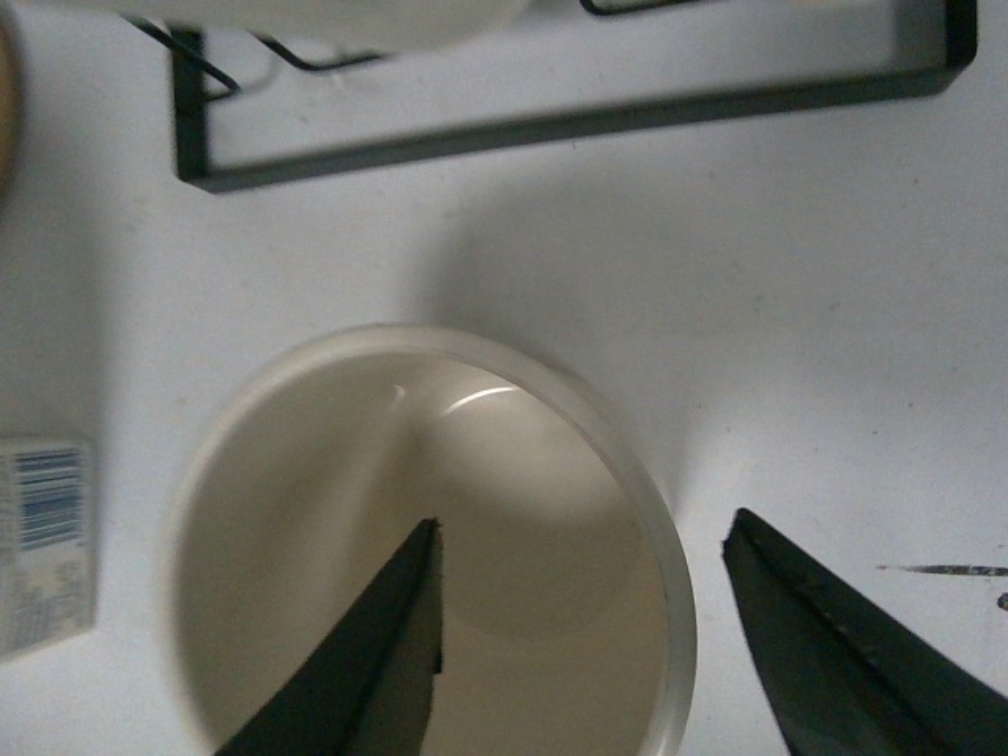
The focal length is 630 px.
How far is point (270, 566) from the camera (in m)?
0.14
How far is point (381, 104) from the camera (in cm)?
20.2
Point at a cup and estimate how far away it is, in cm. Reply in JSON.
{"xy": [317, 474], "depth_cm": 15.2}
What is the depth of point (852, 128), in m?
0.17
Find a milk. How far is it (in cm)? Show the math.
Position in the image: (46, 544)
Edge pixels: (48, 438), (48, 643)
Span in the image = 643 - 438 = 205 px
Physical span ≈ 7.0 cm
Distance = focal length · physical span / span in the image = 630 · 7.0 / 205 = 21.5 cm
